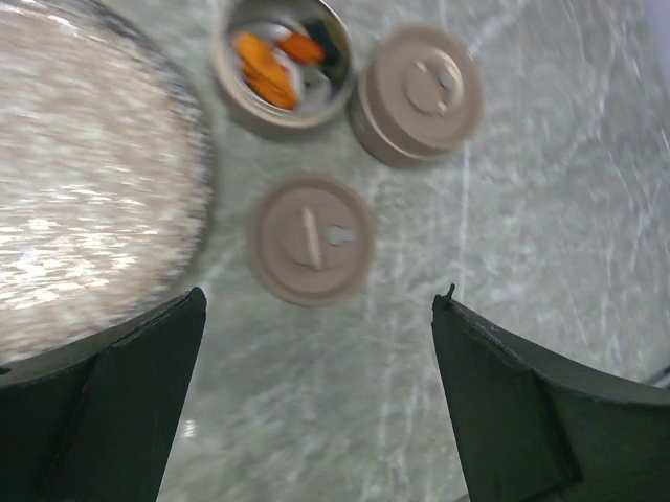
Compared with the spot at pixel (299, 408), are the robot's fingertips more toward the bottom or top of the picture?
top
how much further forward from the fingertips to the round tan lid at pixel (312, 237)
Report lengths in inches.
about 6.0 in
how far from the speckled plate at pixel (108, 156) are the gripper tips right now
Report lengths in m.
about 0.244 m
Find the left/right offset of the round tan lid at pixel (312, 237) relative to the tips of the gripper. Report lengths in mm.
14 mm to the left
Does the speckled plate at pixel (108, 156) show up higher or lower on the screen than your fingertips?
higher
